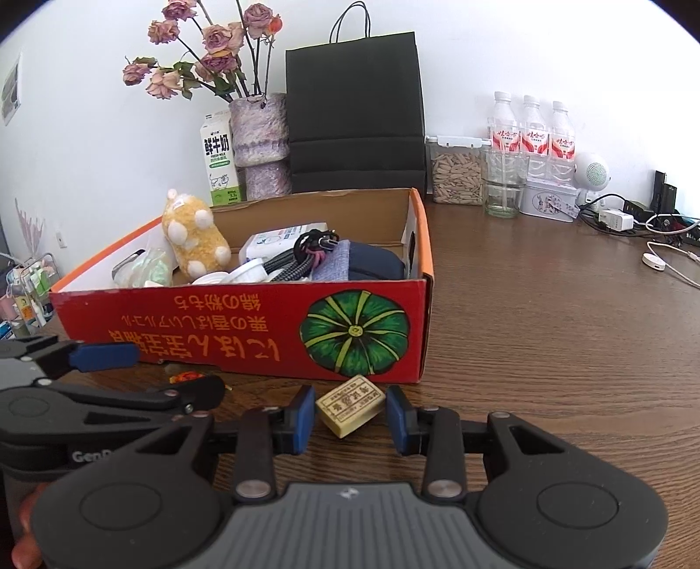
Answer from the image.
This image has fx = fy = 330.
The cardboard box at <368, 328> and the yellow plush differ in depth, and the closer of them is the cardboard box.
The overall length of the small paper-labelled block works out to 31 mm.
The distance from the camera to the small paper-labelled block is 149 mm.
